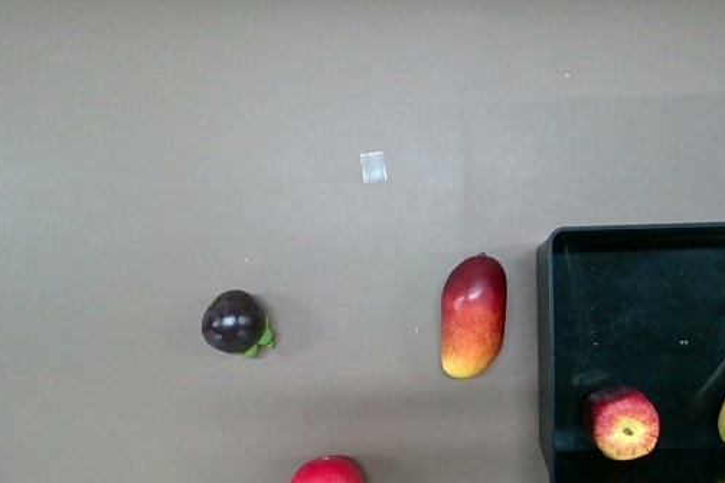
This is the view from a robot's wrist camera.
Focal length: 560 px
If the dark-red-and-yellow fruit at column 473, row 316 were pushed directly toward the centre of the photo, which way would it move in the image, left or right?
Answer: Left
Tapping the dark-red-and-yellow fruit at column 473, row 316 on its right edge sends it which way, toward the centre or away from the centre of the image?
Answer: Toward the centre
If the image is covered over from the bottom upward, is the dark-red-and-yellow fruit at column 473, row 316 hidden before the small pale square tag at column 375, row 166?
Answer: Yes
